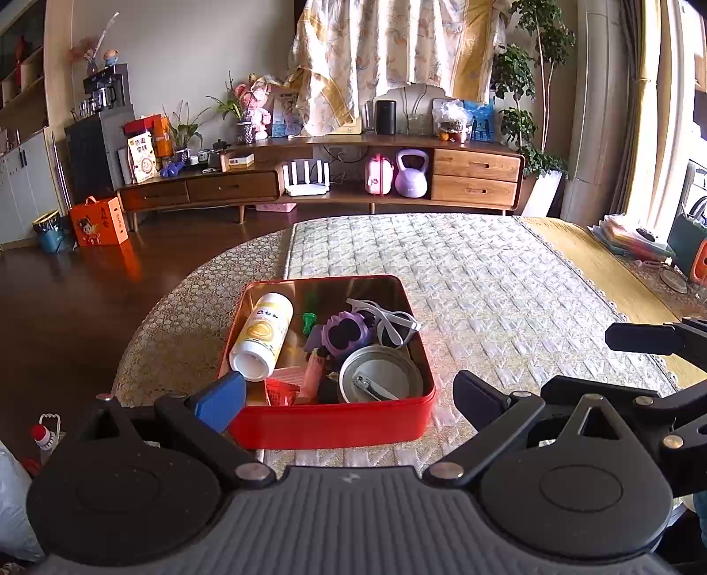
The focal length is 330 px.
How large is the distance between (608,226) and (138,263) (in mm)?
2070

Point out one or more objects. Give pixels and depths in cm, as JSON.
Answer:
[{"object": "red packet", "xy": [280, 393], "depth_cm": 28.7}, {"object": "bottle", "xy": [262, 335], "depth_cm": 30.7}, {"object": "purple toy", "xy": [347, 330], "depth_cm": 32.4}, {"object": "round metal lid", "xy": [382, 374], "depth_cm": 29.3}]

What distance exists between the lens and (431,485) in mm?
54

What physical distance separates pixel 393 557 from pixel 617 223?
35.56 inches

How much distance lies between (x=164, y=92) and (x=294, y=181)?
3.879ft

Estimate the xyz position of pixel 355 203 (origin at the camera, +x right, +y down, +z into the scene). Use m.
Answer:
(0.026, -0.497, 1.765)

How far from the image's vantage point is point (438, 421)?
29.2 centimetres

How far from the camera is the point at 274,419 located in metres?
0.242

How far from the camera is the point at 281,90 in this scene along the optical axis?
65.28 inches

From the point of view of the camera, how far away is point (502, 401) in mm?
97

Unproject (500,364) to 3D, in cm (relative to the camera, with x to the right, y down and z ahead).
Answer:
(17.2, 7.9, 34.7)

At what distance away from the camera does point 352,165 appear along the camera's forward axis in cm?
193.4

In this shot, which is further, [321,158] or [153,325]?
[321,158]

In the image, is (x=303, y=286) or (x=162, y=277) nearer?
(x=303, y=286)

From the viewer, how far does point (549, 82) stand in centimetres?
134.6

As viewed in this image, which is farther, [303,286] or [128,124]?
[128,124]

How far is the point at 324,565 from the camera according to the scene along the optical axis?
0.118ft

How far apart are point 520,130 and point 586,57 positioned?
2.208 ft
